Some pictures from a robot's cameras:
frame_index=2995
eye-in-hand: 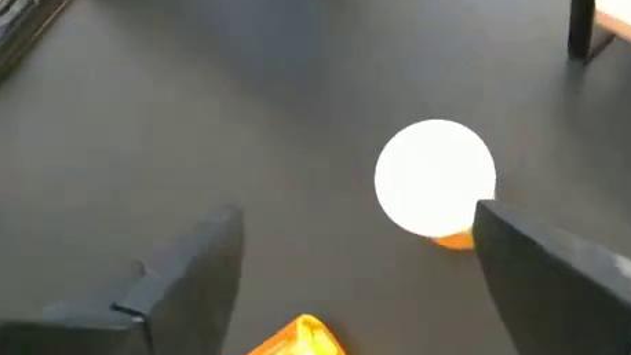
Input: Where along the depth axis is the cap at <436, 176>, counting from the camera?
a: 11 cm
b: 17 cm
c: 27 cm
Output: b
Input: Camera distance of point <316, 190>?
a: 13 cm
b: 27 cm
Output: b
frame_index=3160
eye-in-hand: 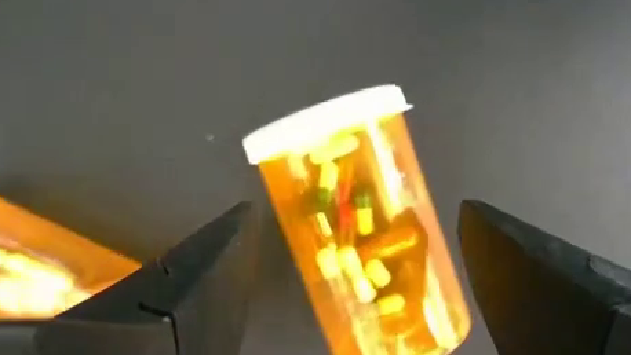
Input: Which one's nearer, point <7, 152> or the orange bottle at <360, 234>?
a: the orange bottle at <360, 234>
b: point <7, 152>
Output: a
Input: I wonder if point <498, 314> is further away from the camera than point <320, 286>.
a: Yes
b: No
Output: b
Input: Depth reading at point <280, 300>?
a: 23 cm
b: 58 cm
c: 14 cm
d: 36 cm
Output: c
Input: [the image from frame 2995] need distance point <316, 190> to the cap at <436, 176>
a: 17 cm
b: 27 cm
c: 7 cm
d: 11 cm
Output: d
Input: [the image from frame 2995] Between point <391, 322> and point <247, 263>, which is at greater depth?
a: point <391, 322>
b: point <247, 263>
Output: b
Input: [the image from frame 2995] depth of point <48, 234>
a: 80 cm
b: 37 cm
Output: b
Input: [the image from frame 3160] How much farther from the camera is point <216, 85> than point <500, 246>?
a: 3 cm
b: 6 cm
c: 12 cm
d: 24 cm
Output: b
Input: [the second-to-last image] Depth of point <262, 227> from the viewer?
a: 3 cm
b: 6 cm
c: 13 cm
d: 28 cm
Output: d
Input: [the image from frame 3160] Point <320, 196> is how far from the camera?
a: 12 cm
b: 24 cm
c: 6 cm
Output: a
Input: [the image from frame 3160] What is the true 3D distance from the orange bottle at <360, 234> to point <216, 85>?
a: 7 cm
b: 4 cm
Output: a
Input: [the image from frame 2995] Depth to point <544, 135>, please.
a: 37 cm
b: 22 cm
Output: b
